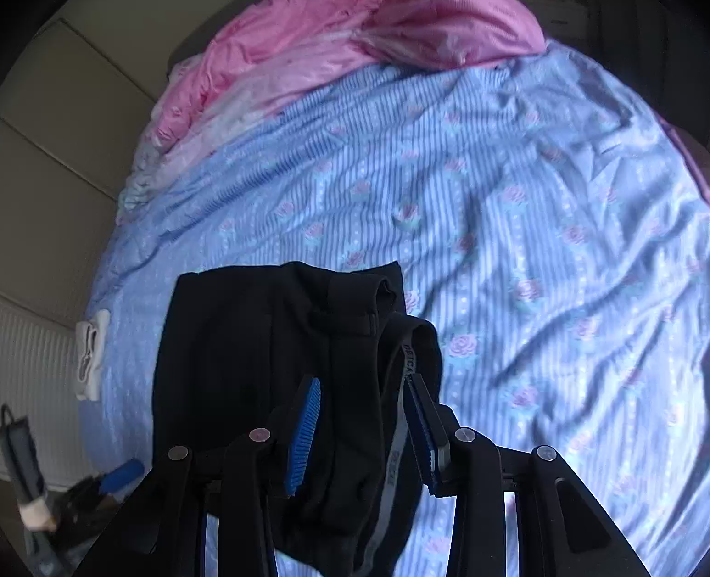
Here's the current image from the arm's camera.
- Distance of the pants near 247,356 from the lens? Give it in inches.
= 8.4
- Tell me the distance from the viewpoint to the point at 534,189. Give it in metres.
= 0.204
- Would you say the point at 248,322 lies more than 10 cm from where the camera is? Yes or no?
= Yes
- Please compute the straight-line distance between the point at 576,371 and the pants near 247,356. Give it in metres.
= 0.255
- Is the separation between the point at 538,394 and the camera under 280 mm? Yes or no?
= Yes
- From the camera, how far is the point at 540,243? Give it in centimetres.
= 19.2
